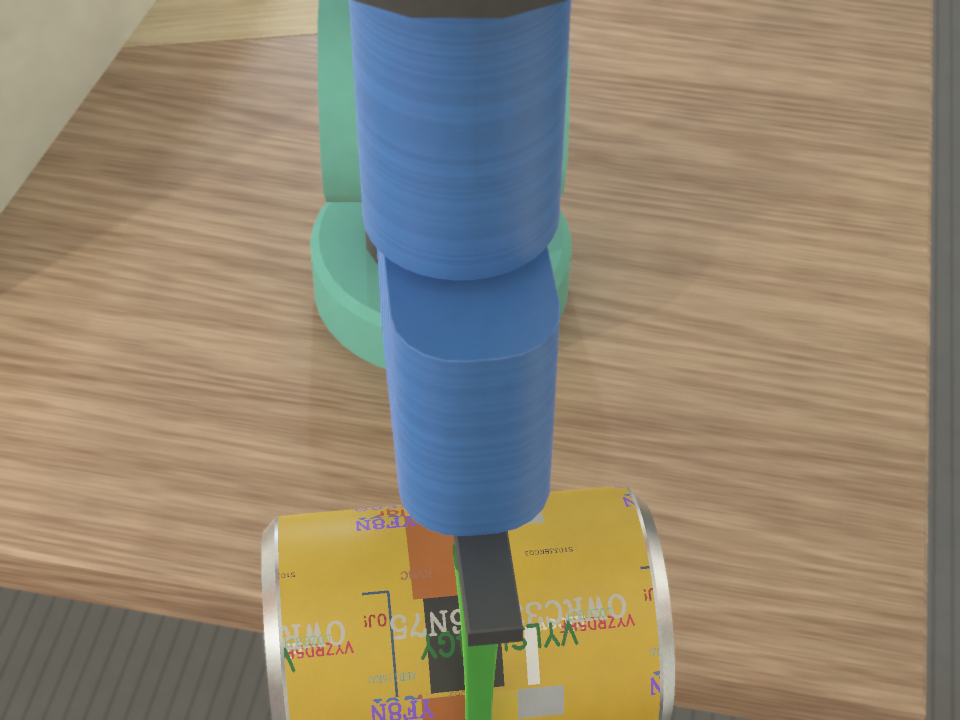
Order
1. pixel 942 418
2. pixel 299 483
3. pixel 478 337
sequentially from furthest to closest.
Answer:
pixel 942 418 > pixel 299 483 > pixel 478 337

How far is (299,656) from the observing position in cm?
43.6

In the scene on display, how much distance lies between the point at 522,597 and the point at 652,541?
0.132 feet

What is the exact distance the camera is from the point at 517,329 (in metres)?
0.337

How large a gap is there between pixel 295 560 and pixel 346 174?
251 millimetres

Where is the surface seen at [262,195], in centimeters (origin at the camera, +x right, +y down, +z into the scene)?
(-10.8, -8.2, 81.7)

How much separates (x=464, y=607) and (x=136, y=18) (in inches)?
24.38

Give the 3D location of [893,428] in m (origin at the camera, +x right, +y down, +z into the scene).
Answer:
(0.182, 0.030, 0.726)

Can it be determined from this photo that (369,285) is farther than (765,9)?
No

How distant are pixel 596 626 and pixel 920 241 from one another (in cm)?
42.7

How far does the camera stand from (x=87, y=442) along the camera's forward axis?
0.711 metres

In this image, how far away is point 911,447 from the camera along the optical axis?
2.359 ft

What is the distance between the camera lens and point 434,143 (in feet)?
1.039

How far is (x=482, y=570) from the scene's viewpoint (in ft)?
1.208

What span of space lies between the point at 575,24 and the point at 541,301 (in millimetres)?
599

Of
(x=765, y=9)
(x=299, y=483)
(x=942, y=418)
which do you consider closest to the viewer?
(x=299, y=483)

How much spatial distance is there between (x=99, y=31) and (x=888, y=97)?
0.418 metres

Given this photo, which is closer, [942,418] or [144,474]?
[144,474]

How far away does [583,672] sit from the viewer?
0.443 m

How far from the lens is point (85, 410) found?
723mm

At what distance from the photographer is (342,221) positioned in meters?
0.755

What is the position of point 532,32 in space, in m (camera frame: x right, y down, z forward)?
(0.010, -0.060, 0.303)
